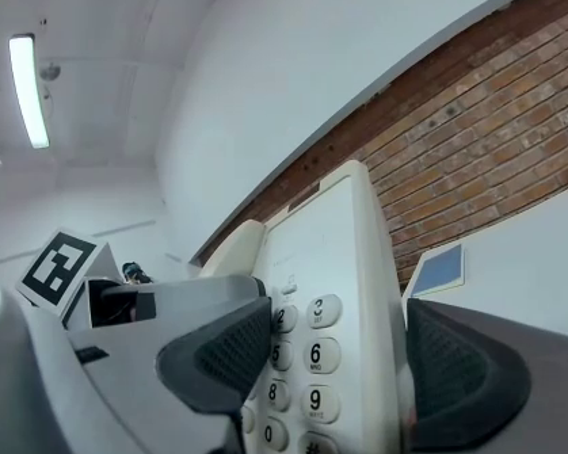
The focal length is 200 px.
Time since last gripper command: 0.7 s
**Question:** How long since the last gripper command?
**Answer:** It has been 0.7 s since the last gripper command.

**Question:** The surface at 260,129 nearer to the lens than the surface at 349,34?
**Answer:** no

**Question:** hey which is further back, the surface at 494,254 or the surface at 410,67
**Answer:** The surface at 410,67 is the more distant one.

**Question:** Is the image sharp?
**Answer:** No, it looks somewhat soft and grainy, though the larger key digits are still readable.

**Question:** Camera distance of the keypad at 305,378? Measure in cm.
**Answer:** Somewhere near 8.0 centimetres.

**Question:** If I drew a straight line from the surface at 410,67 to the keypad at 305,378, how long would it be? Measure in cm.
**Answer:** Around 91.4 centimetres.

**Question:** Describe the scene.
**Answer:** A white telephone with a number keypad sits between the dark, textured fingers of a gripper. Behind it are a white wall and a section of brick wall, with a lit fluorescent light on the ceiling at the upper left. A white block with a black and white square marker is visible on the left.

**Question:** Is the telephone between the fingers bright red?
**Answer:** No, the telephone is white or off-white.

